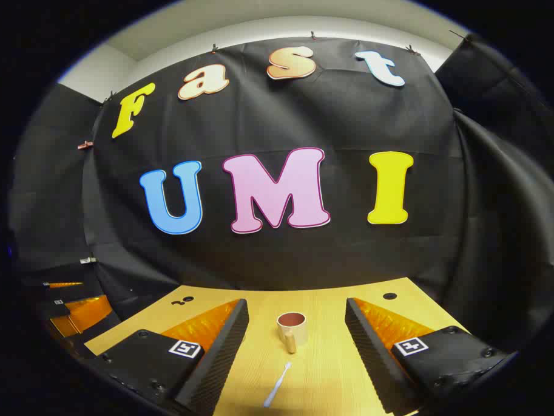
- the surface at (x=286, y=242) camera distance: 73.2 cm
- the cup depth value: 39.0 cm
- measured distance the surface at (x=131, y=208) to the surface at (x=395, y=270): 125.4 cm
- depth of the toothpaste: not in the image
